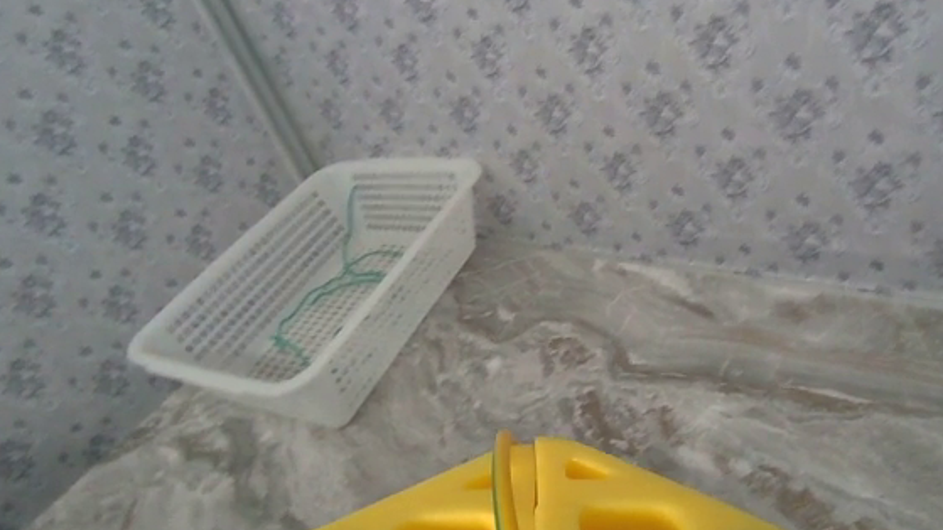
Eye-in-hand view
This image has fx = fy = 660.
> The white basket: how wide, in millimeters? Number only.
354
